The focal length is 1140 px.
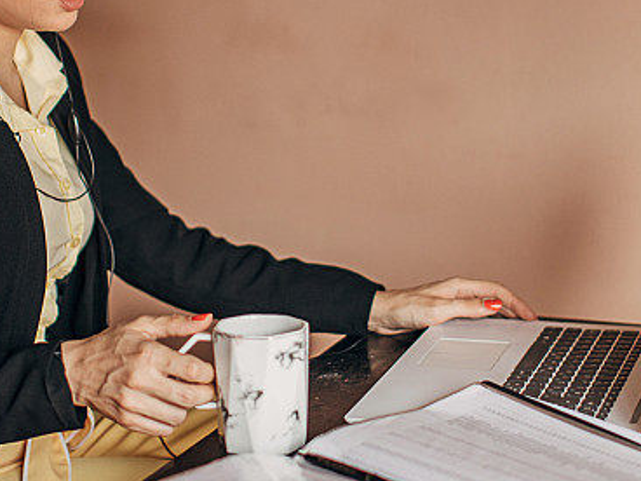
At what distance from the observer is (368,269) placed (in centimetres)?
211

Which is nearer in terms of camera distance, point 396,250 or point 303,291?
point 303,291

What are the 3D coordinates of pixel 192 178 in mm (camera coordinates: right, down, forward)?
(-252, -122, 2256)

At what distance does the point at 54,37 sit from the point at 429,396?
801 mm

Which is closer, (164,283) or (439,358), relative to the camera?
(439,358)

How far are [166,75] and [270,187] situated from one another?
1.00ft

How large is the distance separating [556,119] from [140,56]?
2.77 ft

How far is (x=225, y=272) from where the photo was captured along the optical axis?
1623mm

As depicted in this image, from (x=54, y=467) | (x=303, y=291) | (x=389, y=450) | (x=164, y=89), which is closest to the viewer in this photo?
(x=389, y=450)

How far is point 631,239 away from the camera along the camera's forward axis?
185 centimetres

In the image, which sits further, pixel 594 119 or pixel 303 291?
pixel 594 119

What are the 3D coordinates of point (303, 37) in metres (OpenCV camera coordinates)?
(-0.03, -0.37, 2.09)

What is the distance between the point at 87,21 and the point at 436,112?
0.75 m

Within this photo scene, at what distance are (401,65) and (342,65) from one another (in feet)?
0.39

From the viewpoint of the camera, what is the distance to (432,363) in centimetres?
132

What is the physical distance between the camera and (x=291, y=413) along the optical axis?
101 cm

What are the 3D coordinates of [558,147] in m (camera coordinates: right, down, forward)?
(0.40, -0.16, 1.89)

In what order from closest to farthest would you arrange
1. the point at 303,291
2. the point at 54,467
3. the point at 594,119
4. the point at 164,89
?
the point at 54,467 → the point at 303,291 → the point at 594,119 → the point at 164,89

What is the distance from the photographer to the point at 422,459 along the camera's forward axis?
0.96 meters

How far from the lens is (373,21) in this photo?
2017mm

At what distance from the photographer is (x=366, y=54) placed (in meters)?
2.04

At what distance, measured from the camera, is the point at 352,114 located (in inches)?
81.6

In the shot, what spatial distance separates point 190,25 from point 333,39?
0.31 metres
